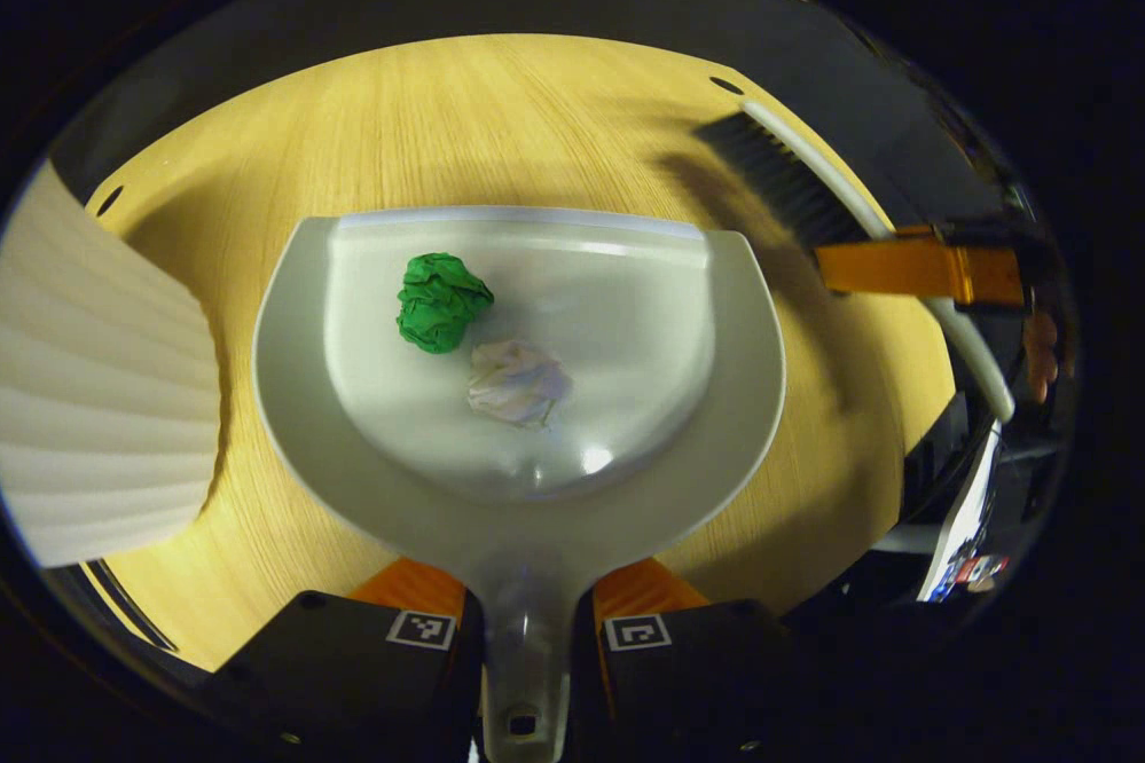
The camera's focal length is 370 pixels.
Query: Estimate the white paper ball's real width, not how big it looks in the image. In cm, please.
Result: 3.6 cm.
Query: Estimate the camera's range to the white paper ball. In cm, please.
Result: 13.1 cm.
